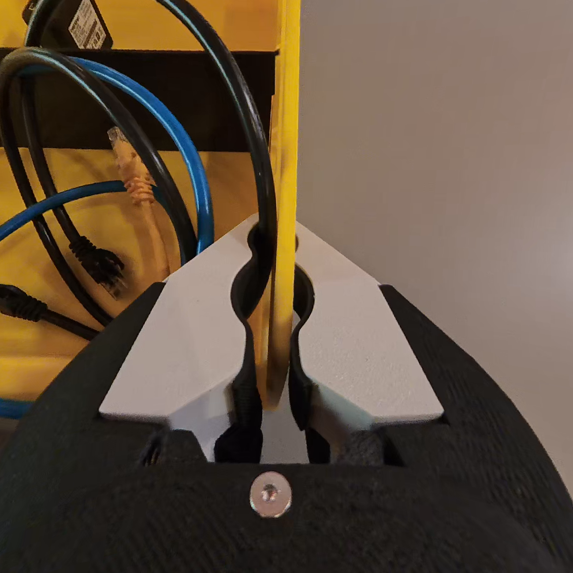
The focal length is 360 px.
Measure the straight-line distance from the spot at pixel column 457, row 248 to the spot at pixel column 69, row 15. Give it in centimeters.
26.2 centimeters
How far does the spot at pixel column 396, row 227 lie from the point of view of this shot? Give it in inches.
8.5 inches
